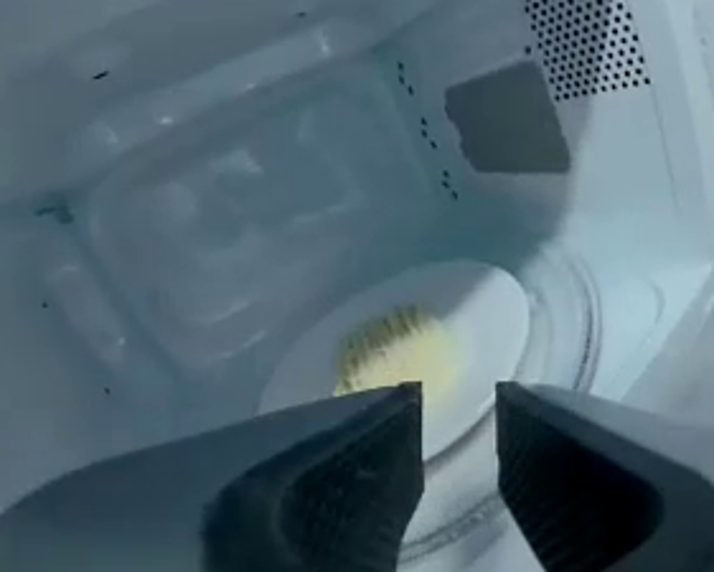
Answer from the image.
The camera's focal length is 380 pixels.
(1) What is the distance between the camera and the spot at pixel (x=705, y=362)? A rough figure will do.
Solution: 144 millimeters.
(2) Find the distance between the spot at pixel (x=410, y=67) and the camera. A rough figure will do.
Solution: 276 millimeters.
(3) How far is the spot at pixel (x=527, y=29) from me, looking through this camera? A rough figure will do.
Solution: 156 millimeters.
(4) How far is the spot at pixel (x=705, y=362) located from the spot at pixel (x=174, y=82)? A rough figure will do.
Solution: 348 millimeters.
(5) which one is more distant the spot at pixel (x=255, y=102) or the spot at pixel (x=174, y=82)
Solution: The spot at pixel (x=255, y=102).
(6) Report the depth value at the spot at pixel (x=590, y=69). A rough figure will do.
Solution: 139 millimeters.
